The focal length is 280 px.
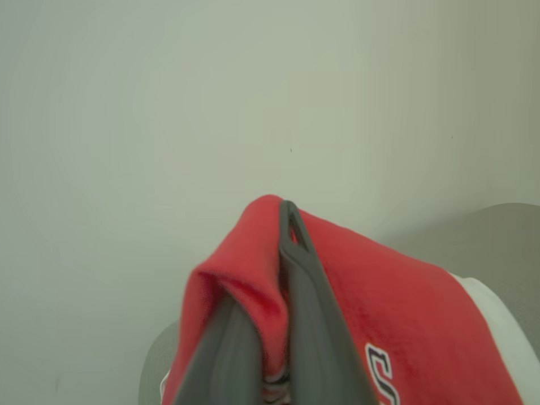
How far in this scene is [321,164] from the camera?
651mm

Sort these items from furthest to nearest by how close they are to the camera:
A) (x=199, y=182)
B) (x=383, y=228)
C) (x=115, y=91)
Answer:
(x=383, y=228) > (x=199, y=182) > (x=115, y=91)

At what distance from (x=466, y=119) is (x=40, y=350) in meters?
1.163

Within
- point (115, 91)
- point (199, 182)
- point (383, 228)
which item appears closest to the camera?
point (115, 91)

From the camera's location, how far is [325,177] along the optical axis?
665mm

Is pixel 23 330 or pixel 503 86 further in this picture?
pixel 503 86

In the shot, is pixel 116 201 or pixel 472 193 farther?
pixel 472 193

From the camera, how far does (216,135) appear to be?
1.808 ft

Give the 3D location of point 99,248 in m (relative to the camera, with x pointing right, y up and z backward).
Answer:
(-0.335, -0.089, -0.539)

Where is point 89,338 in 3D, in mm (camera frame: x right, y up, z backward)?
(-389, -293, -585)

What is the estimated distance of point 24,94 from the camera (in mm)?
424

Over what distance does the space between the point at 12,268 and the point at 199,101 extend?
0.467 meters

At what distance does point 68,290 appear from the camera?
539mm

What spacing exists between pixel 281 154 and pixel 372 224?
0.333m

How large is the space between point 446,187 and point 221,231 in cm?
65.4

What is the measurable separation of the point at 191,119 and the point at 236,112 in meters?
0.089

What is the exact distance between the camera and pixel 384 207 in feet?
2.476

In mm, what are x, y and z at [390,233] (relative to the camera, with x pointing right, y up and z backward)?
(335, -86, -785)

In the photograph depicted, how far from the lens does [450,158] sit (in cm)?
78.5

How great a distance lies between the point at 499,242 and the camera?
505 millimetres

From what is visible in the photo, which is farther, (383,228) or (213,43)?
(383,228)

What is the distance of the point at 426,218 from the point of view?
0.810 metres

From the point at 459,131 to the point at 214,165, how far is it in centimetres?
67.4
